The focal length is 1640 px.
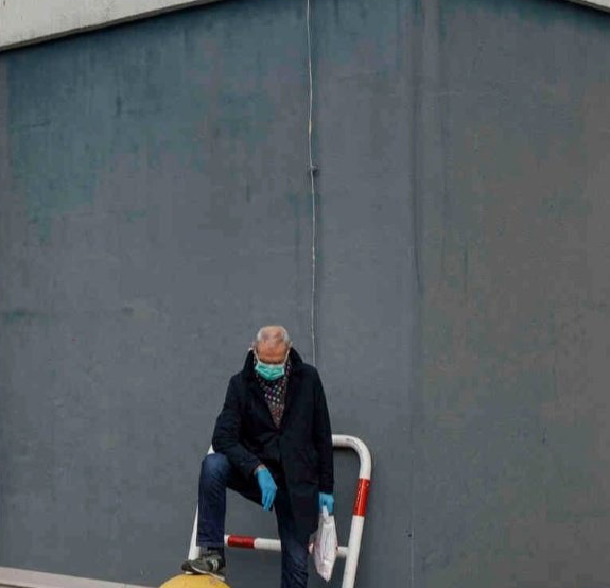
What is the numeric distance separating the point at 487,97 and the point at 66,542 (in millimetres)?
4143

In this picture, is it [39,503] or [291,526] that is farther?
[39,503]

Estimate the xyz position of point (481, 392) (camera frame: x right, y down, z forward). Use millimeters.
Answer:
(1024, 571, 9580)

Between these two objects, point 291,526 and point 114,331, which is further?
point 114,331

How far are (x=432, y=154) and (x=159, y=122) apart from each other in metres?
2.12

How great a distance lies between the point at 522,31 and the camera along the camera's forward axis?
9976 mm

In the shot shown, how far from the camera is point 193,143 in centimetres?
1037

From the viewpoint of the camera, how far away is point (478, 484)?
31.2 ft

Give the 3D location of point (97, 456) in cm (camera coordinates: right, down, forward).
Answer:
(-139, 109, 1089)

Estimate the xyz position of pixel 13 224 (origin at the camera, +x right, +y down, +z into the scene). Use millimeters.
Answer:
(-2061, -491, 11559)

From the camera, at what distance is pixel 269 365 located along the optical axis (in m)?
8.88

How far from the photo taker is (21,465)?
37.4 feet

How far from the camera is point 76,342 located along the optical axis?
1106 cm

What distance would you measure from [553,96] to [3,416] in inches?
174

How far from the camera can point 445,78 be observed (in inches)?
371

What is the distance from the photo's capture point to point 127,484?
35.1ft

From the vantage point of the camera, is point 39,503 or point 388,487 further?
point 39,503

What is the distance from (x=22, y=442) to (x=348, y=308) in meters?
3.11

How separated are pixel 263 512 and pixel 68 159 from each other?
290 centimetres

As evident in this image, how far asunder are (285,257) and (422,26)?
1.58 m

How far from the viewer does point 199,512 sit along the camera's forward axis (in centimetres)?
910
